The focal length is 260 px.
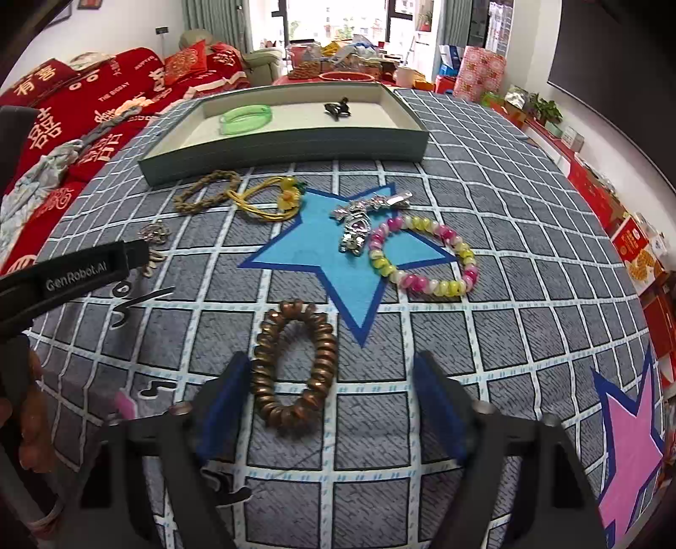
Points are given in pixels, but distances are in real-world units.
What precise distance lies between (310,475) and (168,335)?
0.351ft

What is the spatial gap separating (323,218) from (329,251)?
0.101ft

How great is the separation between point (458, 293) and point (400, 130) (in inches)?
6.05

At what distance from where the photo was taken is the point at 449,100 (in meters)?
0.39

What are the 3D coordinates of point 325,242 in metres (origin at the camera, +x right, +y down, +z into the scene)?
(-0.003, -0.030, 0.165)

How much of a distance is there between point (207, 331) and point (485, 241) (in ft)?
0.64

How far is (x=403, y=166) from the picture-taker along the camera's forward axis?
0.22 m

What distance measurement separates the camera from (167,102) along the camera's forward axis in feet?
2.97

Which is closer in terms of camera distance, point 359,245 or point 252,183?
point 359,245

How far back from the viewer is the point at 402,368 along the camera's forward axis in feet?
0.40

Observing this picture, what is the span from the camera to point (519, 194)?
20.8cm

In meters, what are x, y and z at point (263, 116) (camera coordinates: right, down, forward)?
(-0.088, -0.224, 0.277)

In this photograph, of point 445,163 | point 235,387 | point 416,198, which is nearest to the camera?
point 235,387

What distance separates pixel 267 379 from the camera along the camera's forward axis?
0.364 ft

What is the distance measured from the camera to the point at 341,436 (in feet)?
0.34

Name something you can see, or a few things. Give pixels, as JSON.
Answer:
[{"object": "copper coil bracelet", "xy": [294, 365]}]

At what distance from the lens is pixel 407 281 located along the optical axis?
14.0 centimetres
